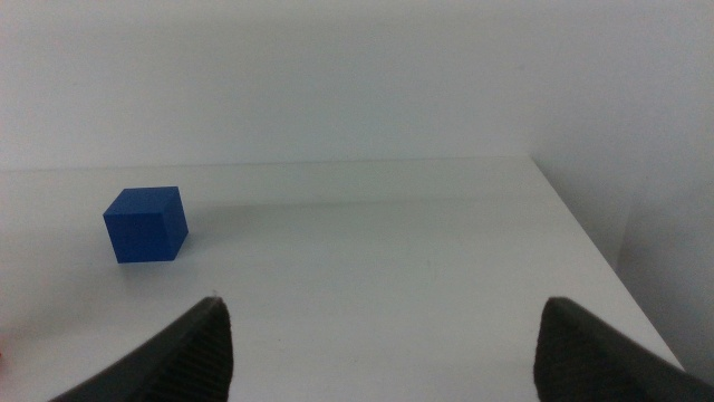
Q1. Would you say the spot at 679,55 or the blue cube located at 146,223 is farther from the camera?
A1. the spot at 679,55

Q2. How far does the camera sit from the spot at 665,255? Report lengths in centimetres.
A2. 59.6 centimetres

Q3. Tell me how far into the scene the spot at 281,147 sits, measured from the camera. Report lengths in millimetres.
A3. 639 millimetres

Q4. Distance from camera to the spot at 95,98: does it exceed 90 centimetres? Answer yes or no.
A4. no

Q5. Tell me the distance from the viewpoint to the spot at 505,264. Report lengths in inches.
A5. 17.2 inches

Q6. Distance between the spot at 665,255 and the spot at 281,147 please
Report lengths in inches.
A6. 18.8 inches

